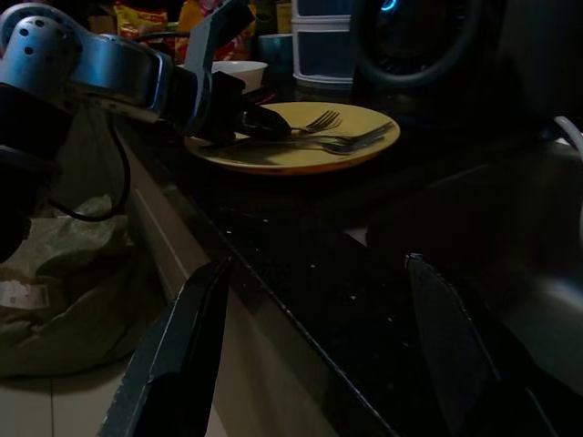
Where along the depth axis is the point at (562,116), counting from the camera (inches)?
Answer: 17.5in
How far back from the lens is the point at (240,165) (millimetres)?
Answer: 297mm
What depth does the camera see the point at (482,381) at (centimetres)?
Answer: 6.8cm
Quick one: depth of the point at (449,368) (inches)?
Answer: 3.1in
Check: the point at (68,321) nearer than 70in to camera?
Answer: yep
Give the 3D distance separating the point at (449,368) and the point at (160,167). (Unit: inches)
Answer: 13.0in
